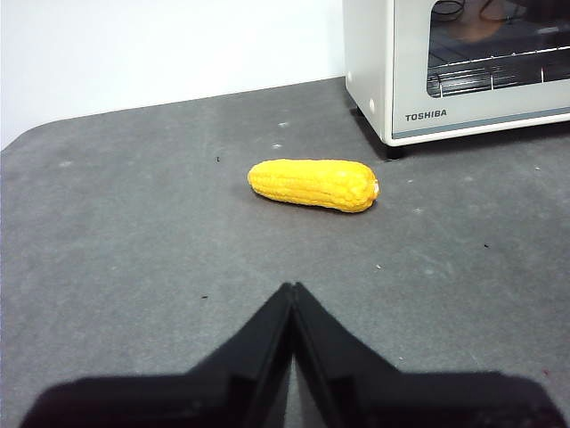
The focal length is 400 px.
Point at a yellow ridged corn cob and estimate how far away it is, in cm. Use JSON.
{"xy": [345, 186], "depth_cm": 34.6}
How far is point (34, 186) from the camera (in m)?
0.50
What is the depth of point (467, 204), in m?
0.36
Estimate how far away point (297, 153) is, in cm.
48.7
